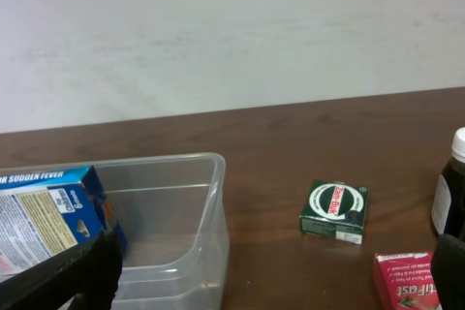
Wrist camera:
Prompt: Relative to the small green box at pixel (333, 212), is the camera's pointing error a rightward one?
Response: no

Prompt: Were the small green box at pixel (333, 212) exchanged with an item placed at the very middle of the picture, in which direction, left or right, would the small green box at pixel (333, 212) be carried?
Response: left

